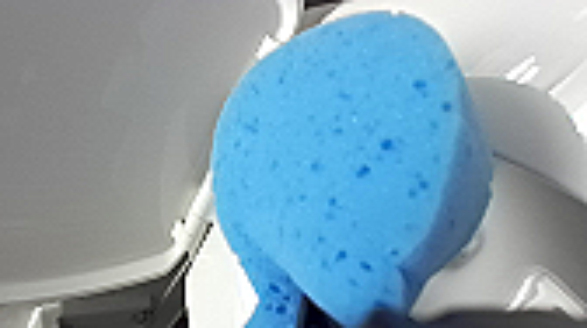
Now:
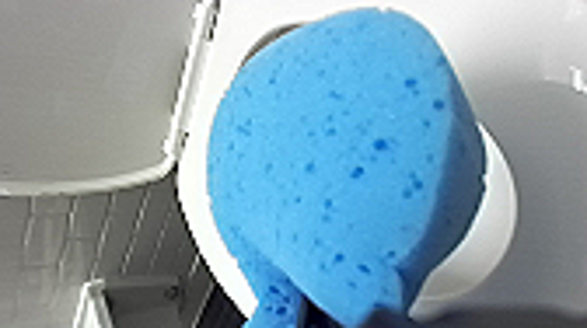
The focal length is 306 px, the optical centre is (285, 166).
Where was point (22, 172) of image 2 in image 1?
out of view
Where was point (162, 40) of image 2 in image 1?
[201, 86]
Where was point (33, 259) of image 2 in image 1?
out of view
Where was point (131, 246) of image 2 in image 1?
hidden
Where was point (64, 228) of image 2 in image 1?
hidden
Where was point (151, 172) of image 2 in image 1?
[151, 265]
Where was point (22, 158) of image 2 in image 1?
out of view
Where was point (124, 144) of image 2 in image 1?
[115, 228]
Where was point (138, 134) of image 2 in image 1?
[139, 214]
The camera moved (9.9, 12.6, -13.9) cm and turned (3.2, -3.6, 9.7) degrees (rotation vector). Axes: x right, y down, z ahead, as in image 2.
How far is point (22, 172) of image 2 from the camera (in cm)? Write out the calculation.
Match in image 1: out of view, so can't triangulate
Depth by eye ~ 37.0 cm
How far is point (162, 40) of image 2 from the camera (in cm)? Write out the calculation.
Match in image 1: (201, 86)
Lens distortion: small
Without the rotation = (201, 86) rotated by (-3.2, 3.6, -9.7) degrees = (212, 118)
Disparity in y = 118 - 40 = 78 px
Pixels from centre = 118 - 166 = -48 px
Depth = (focal length * move down - pixels from centre * move ahead) / disparity = (306 * 12.6 - (-48) * (-13.9)) / 78 = (3855.6 - 667.2) / 78 = 3188.4 / 78 = 40.9 cm
